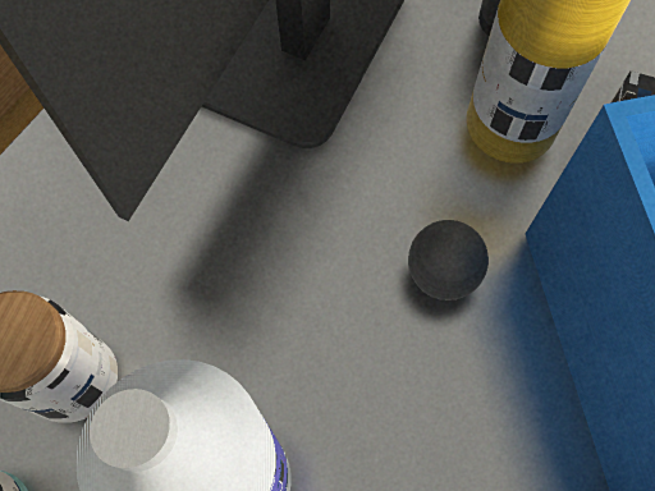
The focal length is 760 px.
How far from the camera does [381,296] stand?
2.125 feet

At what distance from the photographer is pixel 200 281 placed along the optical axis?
0.655 meters

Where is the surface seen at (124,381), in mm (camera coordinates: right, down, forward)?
(-97, 65, 381)

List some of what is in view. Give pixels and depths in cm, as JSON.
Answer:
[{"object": "monitor", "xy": [169, 21], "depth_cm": 50.5}, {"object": "ball", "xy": [448, 260], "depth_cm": 59.0}, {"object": "jar", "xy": [33, 356], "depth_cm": 49.8}]

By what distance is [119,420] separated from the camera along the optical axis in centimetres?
30.8

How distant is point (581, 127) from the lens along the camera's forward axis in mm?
704

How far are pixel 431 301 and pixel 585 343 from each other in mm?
135

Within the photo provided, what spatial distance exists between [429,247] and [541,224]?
0.333ft

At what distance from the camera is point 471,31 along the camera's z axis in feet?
2.441

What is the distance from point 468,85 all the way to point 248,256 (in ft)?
0.879

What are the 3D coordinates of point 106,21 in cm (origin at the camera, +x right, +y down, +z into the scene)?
(-12.2, -12.6, 43.9)

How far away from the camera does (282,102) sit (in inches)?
27.75

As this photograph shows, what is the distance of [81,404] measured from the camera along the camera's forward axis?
1.897 ft

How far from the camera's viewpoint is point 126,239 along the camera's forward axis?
2.197 ft
